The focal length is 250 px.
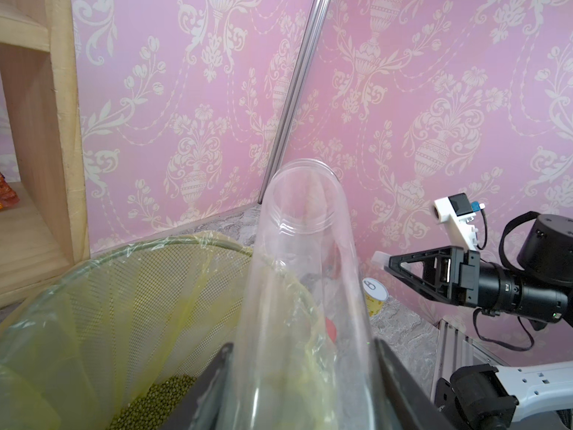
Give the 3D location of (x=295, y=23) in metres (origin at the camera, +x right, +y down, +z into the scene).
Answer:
(0.030, -0.523, 0.719)

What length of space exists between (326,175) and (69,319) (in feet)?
0.768

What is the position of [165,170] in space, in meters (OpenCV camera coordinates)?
(-0.296, -0.103, 0.640)

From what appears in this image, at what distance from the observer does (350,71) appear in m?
0.734

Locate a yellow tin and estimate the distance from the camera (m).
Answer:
[374, 296], 0.635 m

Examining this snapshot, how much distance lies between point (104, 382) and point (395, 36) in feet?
2.846

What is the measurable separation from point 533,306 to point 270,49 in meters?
0.761

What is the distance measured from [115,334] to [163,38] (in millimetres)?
489

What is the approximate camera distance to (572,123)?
0.483 meters

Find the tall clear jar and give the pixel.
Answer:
[305, 262]

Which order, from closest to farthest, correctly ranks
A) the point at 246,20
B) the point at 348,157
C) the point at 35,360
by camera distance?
1. the point at 35,360
2. the point at 246,20
3. the point at 348,157

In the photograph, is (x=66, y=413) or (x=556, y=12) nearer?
(x=66, y=413)

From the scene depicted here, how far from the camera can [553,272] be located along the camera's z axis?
26.4cm

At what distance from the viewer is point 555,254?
0.845ft

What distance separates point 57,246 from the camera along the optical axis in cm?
30.6

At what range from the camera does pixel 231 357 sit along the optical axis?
89 millimetres

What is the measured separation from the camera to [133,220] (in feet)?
2.106

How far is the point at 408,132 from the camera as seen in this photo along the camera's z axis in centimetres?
67.6

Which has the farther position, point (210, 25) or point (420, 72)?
point (420, 72)
